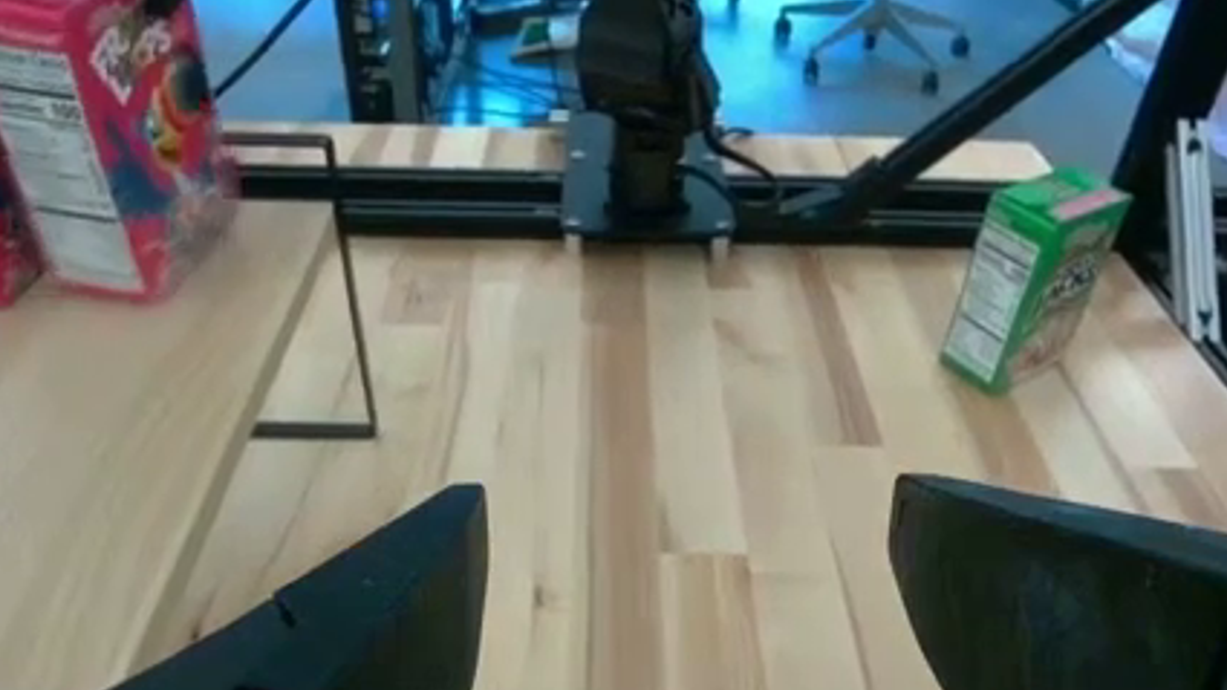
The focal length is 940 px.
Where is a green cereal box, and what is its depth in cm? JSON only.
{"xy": [1049, 220], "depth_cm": 50.9}
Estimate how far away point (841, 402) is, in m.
0.569
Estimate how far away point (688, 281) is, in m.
0.668
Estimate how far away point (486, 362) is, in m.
0.588
